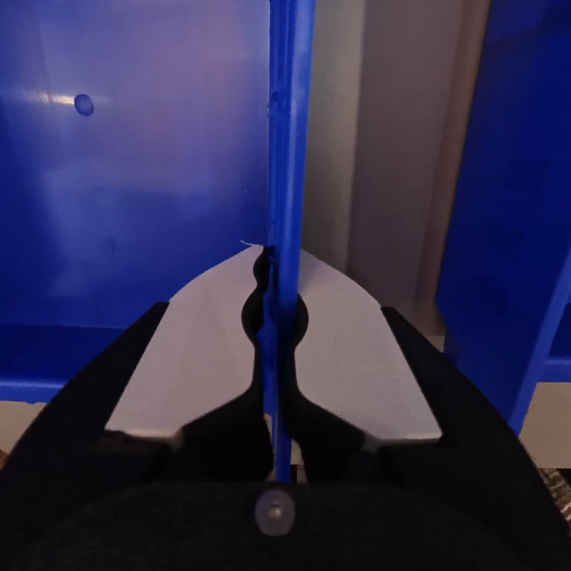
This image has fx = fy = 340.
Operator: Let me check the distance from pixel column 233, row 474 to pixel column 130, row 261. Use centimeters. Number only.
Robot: 13.6
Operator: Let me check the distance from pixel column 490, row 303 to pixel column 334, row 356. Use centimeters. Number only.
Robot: 9.0
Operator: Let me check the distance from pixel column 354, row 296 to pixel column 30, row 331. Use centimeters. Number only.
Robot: 21.6
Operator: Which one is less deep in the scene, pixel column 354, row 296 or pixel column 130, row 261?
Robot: pixel column 354, row 296
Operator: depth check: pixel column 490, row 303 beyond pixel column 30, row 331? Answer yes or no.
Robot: no
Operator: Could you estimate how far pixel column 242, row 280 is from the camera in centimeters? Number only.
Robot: 10.4
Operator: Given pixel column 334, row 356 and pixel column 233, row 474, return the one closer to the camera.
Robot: pixel column 334, row 356
